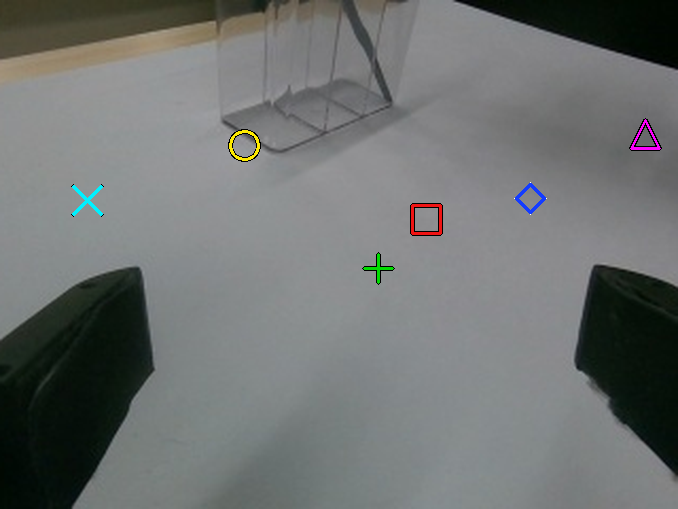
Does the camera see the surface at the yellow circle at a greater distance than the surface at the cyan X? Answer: Yes.
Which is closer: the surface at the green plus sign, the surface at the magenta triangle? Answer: surface at the green plus sign
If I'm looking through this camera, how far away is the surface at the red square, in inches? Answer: 10.0
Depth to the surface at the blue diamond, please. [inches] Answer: 11.2
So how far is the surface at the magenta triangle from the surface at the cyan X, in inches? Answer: 16.1
